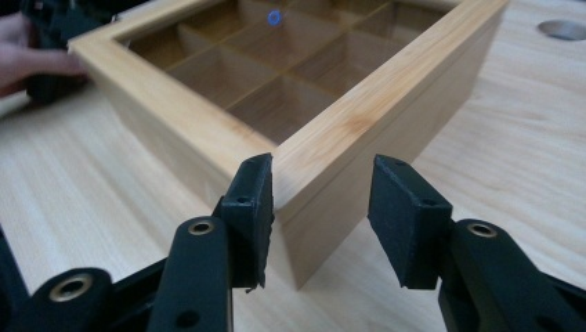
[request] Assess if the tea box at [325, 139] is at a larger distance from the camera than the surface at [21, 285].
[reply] no
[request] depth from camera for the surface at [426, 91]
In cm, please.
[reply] ~17.5 cm
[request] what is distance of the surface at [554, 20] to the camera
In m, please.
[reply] ~0.345 m
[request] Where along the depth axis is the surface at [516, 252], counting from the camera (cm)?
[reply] ~6.1 cm
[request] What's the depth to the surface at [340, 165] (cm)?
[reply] ~12.3 cm
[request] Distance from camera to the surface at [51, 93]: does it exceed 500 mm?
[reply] no
